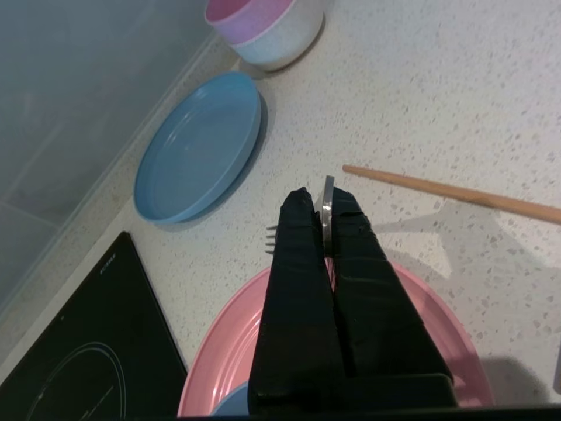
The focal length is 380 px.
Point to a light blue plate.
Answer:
[198, 145]

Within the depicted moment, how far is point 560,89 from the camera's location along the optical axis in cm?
23.7

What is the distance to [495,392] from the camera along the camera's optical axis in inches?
7.30

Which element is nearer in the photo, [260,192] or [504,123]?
[504,123]

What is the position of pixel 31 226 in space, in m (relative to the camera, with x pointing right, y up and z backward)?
(-0.371, -0.024, -0.568)

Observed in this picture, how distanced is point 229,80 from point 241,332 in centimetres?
32.4

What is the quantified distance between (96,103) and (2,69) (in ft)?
0.351

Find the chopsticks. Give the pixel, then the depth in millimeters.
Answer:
[499, 202], 224 millimeters

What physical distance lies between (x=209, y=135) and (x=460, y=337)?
398mm

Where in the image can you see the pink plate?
(440, 334)

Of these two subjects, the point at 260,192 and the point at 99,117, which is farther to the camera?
the point at 99,117

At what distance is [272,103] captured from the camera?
0.443 meters

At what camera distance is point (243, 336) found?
0.954ft

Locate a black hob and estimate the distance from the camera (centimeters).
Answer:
(90, 338), 44.2 centimeters

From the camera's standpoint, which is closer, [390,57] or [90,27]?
[390,57]

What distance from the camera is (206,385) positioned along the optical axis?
10.96 inches

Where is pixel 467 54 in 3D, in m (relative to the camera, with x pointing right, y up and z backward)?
(0.147, 0.123, -0.296)

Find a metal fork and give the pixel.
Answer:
(327, 211)

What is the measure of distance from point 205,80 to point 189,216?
0.739 feet

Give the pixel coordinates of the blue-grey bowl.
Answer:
[231,405]

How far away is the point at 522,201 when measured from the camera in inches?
8.51

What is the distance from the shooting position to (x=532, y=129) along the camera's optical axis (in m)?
0.237

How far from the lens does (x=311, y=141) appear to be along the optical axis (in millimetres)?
368
